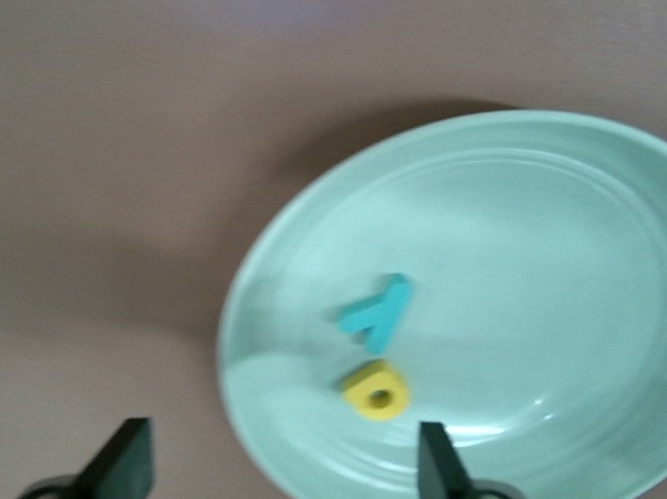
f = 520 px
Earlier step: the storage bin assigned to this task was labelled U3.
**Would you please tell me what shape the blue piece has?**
It is shaped like the letter Y.

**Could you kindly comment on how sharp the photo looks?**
The photo is somewhat blurry, with soft edges throughout.

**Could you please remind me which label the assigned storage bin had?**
U3

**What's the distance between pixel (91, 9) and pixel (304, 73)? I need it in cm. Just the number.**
7.1

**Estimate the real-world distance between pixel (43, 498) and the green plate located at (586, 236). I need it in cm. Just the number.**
18.7

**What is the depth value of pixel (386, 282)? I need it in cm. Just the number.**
20.2

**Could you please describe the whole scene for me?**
A pale green plate sits on a plain brownish surface, with a small blue piece and a small yellow piece resting on it. Two dark gripper fingers reach in from the bottom edge of the photo.

